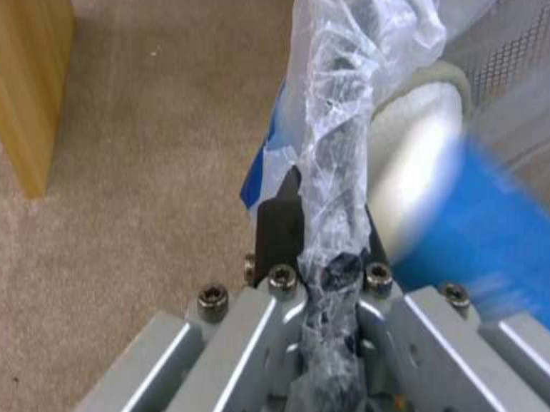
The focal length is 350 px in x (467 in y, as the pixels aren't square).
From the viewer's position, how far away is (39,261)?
48.2 centimetres

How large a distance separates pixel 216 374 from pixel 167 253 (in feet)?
1.52

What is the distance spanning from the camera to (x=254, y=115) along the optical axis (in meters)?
0.67

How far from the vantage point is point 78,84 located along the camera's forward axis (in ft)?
2.15

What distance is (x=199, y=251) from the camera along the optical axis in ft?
1.70

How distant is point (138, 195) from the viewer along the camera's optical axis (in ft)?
1.82

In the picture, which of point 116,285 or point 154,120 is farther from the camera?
point 154,120

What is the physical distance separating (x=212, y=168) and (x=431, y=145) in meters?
0.47

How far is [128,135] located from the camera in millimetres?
612

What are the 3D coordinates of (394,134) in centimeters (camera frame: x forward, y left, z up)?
(16.5, -5.7, 2.6)

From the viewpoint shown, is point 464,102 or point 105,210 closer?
point 464,102

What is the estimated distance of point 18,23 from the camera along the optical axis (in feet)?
1.54

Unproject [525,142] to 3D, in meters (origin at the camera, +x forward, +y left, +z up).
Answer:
(0.188, -0.137, 0.026)

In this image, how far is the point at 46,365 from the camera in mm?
420

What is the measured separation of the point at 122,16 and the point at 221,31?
222 mm

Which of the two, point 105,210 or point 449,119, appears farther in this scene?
point 105,210

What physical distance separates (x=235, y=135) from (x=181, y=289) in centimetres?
24.4
